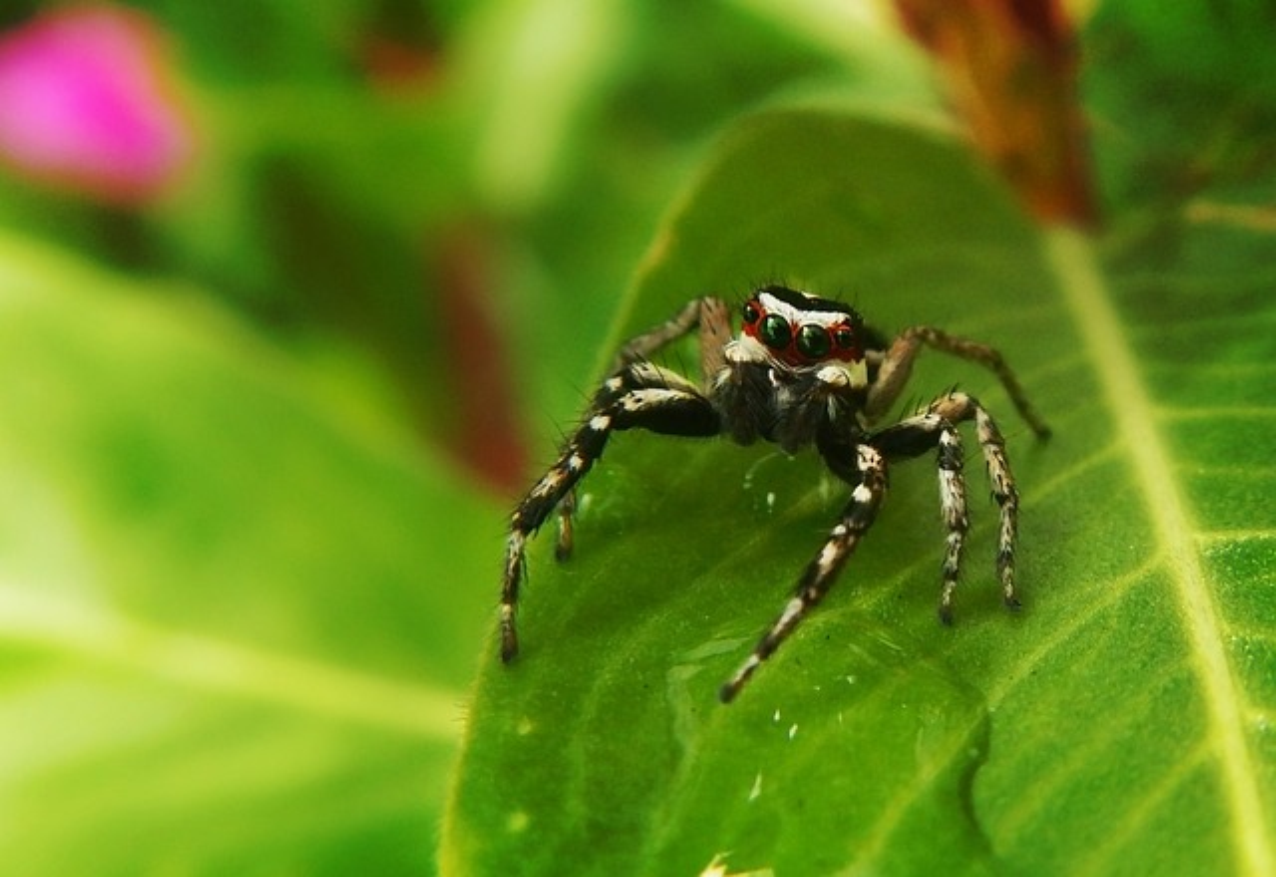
Operator: Find the depth of the point at x=26, y=626. In mm, please. Just the number.
Robot: 51
Operator: Work out how far the jumping spider is from the camera's viewpoint. In mm, please. Just the number.
Robot: 47
Operator: Please report the distance between the lens and the point at x=652, y=730. In mm, please. Just the number.
Robot: 37
Operator: Let me know the depth of the point at x=692, y=636. In mm, please. Just the number.
Robot: 39
Operator: 78 mm: is the point at x=184, y=527 farther than that from the camera? Answer yes or no.
Robot: No.
Operator: How distant is the jumping spider near x=788, y=409 from the point at x=184, y=527? In mm, please. Just the number.
Robot: 16
Operator: how far between the point at x=26, y=626 and the point at x=692, y=636
In mm, please. Just the number.
Robot: 20
